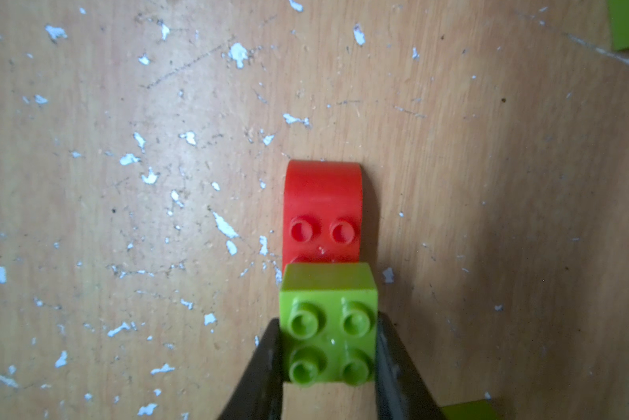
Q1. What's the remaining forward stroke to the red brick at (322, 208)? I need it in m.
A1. 0.027 m

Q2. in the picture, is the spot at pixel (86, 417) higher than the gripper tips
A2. no

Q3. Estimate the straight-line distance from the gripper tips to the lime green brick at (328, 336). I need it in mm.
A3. 12 mm

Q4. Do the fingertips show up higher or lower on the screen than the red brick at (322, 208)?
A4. lower

